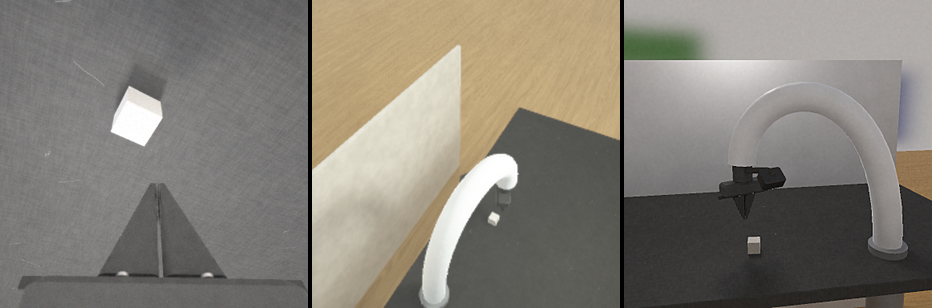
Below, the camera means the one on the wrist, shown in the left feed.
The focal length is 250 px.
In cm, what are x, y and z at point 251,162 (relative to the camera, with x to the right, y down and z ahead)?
(9.8, 0.9, 25.7)

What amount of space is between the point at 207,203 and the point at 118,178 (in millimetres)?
108

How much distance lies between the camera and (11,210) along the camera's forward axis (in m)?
0.288

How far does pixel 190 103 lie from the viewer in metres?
0.216

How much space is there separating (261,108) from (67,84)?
16.6 cm

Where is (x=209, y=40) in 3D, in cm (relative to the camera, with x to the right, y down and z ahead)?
(4.1, -8.3, 18.7)

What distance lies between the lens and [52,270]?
369 millimetres

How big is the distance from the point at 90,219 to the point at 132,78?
185mm

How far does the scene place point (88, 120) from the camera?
0.727 ft

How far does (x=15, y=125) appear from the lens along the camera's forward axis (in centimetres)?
22.1

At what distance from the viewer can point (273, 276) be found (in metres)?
0.396

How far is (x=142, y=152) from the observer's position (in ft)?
0.801

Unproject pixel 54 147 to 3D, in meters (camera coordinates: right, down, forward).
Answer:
(-0.097, -0.006, 0.237)

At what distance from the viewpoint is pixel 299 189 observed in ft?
0.924

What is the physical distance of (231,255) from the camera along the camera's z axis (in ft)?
1.167
